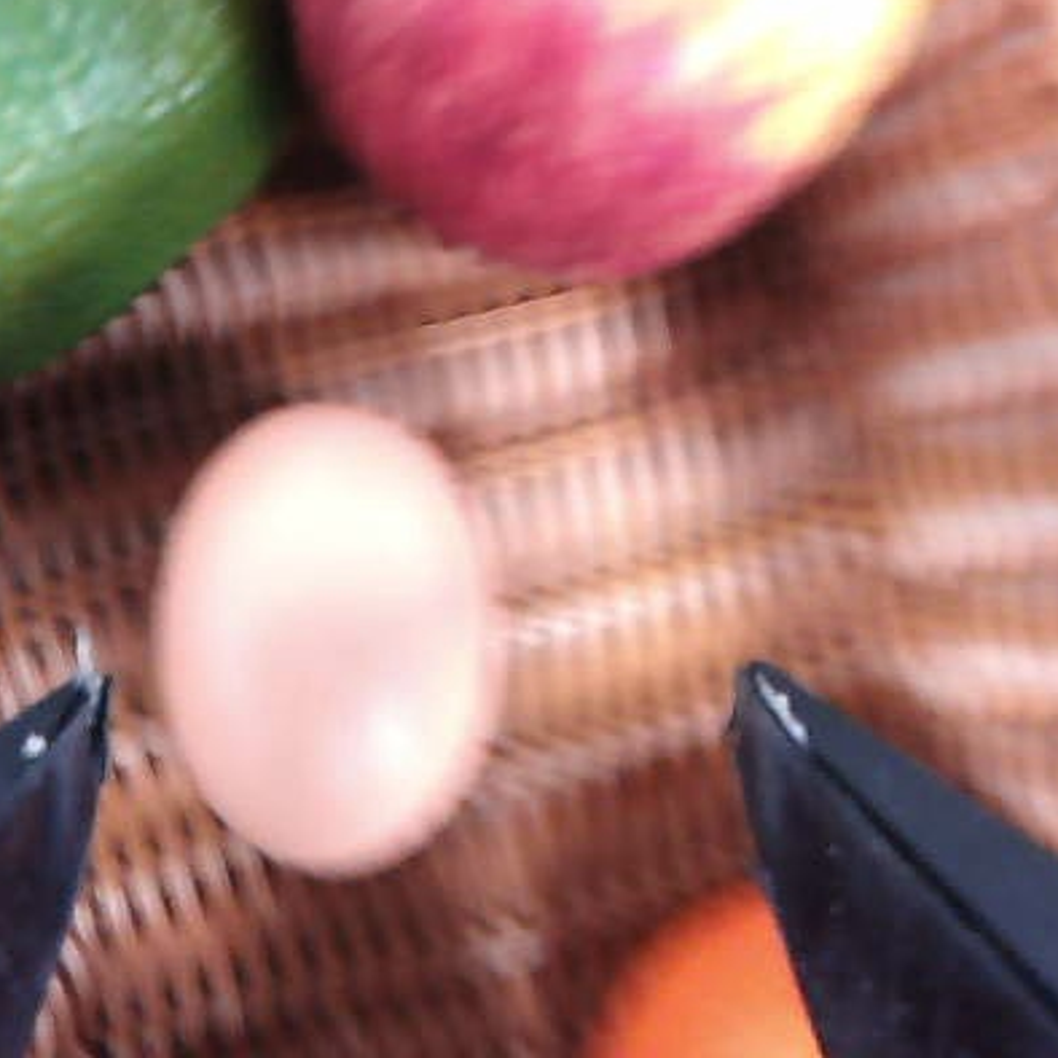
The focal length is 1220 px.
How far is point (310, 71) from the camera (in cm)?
14.4
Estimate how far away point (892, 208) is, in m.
0.165
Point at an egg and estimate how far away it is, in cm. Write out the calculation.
Location: (326, 635)
Endpoints: (331, 404), (331, 876)
Apparent size = 876 - 404 = 472 px
Actual size ~ 5.9 cm
Depth = focal length * actual size / apparent size = 1220 * 5.9 / 472 = 15.2 cm
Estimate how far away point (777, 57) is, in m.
0.120
